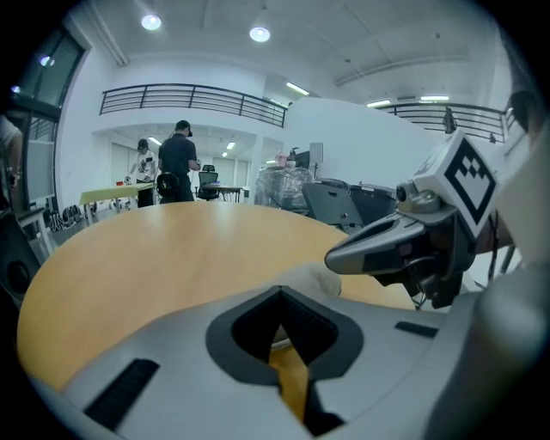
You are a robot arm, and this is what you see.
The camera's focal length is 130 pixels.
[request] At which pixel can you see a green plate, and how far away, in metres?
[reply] not visible
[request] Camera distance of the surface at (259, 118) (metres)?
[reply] 3.40 m
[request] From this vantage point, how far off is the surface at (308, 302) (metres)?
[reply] 0.08 m
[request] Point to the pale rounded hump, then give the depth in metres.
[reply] (315, 279), 0.15 m
